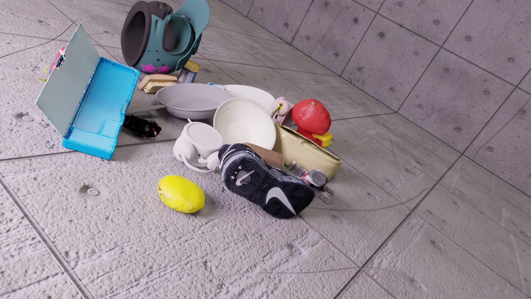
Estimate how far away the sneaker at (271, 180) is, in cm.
83.7
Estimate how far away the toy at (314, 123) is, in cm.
120.1
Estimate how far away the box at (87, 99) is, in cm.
75.3
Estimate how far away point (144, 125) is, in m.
0.824
